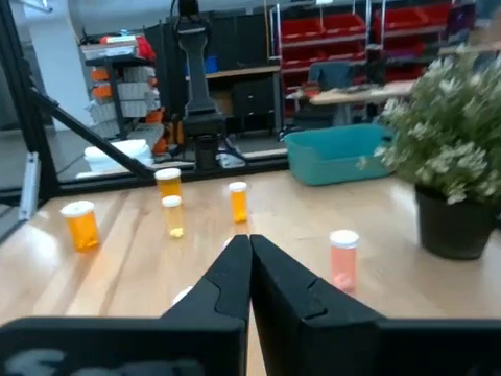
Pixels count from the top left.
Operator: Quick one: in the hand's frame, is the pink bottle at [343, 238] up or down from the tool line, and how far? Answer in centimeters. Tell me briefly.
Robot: You'd move 10.9 cm down.
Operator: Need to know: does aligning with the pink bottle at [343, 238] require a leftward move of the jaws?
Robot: no
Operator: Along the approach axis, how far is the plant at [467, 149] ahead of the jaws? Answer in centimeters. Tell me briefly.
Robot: 19.7 cm in the pointing direction.
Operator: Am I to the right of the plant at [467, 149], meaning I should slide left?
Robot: no
